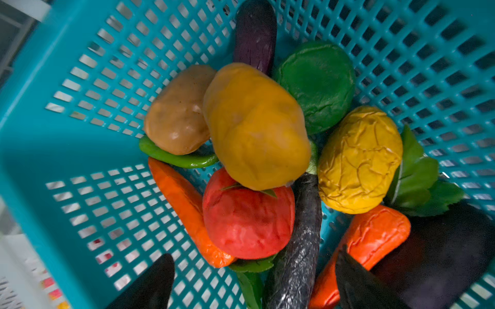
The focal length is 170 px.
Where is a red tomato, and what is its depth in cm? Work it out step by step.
Location: (248, 218)
Endpoints: (202, 204), (292, 231)
Apparent size = √((292 - 202)² + (231 - 204)²) = 94 px
Real size ≈ 6.9 cm
Distance = focal length × real size / apparent size = 170 × 6.9 / 94 = 12.5 cm
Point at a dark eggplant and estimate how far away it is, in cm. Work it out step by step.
Location: (256, 20)
Endpoints: (235, 35), (276, 38)
Apparent size = √((276 - 235)² + (38 - 35)²) = 41 px
Real size ≈ 3.6 cm
Distance = focal length × real size / apparent size = 170 × 3.6 / 41 = 14.9 cm
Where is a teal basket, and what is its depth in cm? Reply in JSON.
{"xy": [102, 56], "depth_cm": 12.7}
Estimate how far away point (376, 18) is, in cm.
10.8
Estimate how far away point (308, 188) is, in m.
0.154
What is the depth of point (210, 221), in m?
0.123
